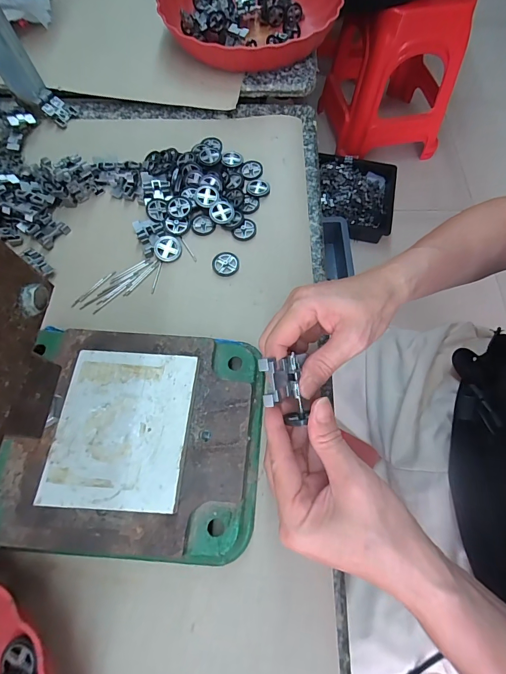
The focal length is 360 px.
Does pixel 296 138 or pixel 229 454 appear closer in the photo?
pixel 229 454

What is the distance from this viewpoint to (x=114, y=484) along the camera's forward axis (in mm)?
262

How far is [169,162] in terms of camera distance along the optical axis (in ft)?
1.317

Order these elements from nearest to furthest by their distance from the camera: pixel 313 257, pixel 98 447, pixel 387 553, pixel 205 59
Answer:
1. pixel 387 553
2. pixel 98 447
3. pixel 313 257
4. pixel 205 59

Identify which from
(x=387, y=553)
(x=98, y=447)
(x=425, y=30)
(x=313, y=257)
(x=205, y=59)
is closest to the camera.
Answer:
(x=387, y=553)

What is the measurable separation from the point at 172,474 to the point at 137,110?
1.485 ft

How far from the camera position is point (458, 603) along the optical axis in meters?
0.210

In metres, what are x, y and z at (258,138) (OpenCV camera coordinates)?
(0.008, -0.250, 0.420)

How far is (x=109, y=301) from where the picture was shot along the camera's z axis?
366 millimetres

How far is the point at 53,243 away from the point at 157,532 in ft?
0.999

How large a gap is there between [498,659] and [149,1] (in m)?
0.894

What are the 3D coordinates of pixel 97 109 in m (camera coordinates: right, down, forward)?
(-0.208, -0.307, 0.460)

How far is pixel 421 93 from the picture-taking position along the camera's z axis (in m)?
1.277

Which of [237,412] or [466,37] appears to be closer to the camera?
[237,412]

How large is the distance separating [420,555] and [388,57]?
124.1 cm

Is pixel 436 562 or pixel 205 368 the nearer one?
pixel 436 562

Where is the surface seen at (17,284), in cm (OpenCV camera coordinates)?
(-8.2, -1.9, 13.0)

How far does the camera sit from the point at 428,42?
0.902m

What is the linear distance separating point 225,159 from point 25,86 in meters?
0.263

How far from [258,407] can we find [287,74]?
0.431 metres

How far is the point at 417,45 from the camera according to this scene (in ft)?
2.941

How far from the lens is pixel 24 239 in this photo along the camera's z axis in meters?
0.394

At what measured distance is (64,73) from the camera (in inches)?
24.49
